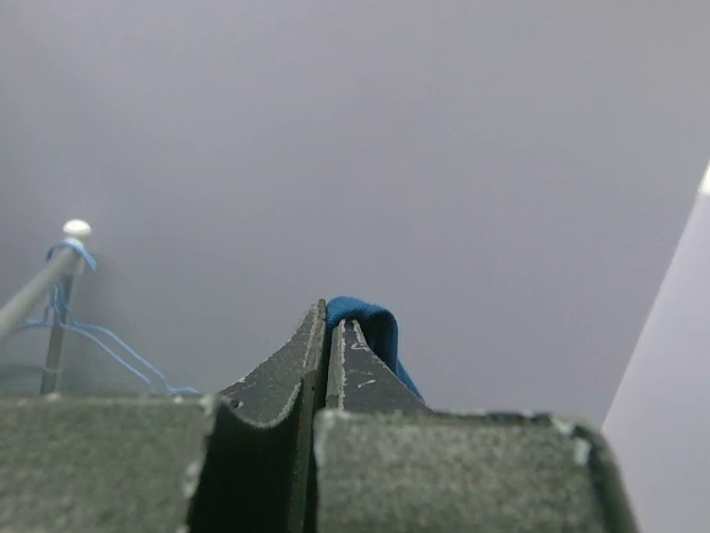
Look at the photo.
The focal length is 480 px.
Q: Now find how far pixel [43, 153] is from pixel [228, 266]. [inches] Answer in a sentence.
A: In the real scene, pixel [228, 266] and pixel [43, 153] are separated by 10.0 inches, point to point.
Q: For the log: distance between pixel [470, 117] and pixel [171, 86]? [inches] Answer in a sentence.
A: The direct distance between pixel [470, 117] and pixel [171, 86] works out to 15.5 inches.
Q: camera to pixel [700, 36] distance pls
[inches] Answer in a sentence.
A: The distance from the camera to pixel [700, 36] comes out to 28.5 inches.
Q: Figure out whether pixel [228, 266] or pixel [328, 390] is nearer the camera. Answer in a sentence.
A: Between pixel [228, 266] and pixel [328, 390], the nearer to the camera turns out to be pixel [328, 390].
